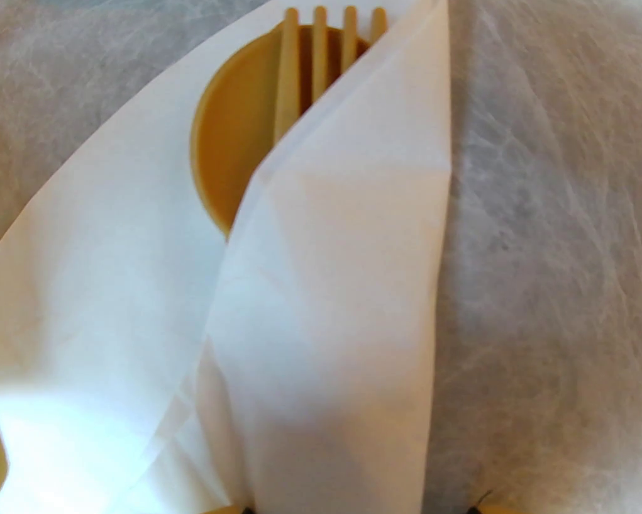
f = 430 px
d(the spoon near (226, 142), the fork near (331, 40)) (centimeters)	3.1
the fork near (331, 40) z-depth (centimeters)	8.1
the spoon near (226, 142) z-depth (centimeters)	8.0
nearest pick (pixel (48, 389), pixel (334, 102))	pixel (334, 102)
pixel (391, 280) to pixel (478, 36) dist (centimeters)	6.2
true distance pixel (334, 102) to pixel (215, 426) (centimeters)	6.8
